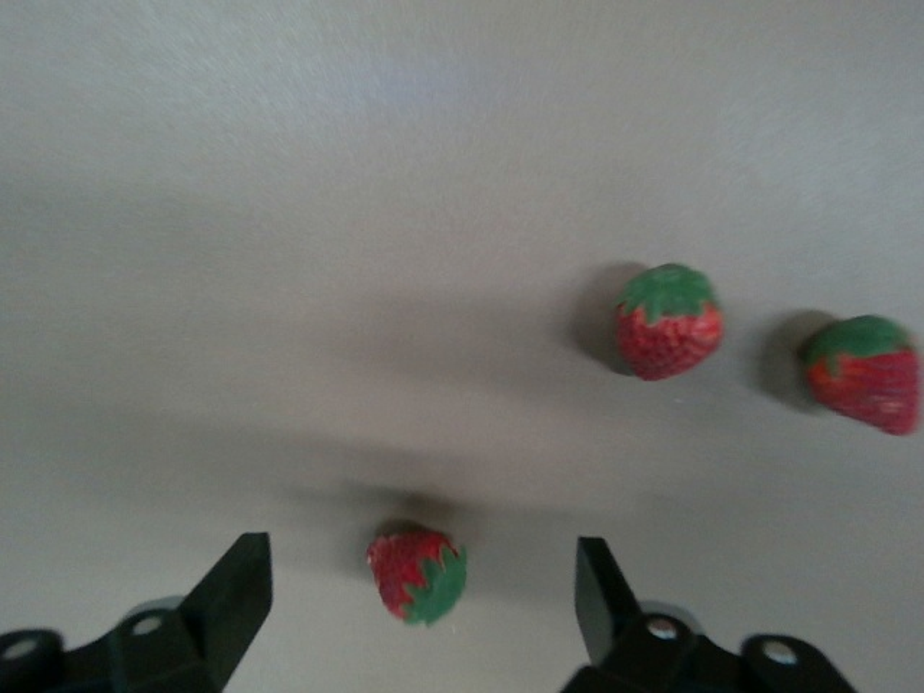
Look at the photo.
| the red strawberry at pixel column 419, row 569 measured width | 3.2 cm |
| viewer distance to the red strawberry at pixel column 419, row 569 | 18.8 cm |
